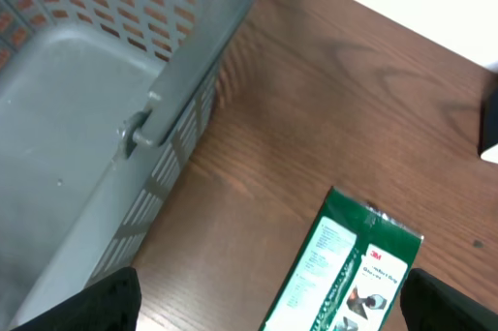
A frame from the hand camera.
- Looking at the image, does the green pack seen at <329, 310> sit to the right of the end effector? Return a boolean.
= True
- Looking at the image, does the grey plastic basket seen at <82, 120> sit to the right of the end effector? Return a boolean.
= False
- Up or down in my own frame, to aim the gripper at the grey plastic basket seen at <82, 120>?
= down
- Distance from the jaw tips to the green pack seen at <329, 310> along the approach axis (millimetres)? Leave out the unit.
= 200
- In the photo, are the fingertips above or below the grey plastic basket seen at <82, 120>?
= Below
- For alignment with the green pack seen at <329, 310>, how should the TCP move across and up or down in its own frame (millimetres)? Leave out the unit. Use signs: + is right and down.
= 75, 245
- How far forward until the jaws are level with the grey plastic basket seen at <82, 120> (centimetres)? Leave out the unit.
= 29.1
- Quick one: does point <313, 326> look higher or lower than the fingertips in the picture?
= Lower
